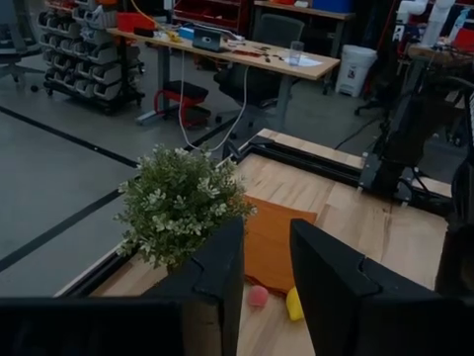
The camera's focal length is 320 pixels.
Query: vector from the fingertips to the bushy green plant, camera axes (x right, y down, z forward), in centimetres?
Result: [-8.4, 0.7, 29.4]
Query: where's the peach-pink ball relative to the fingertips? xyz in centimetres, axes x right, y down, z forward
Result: [1.9, 15.7, 38.0]
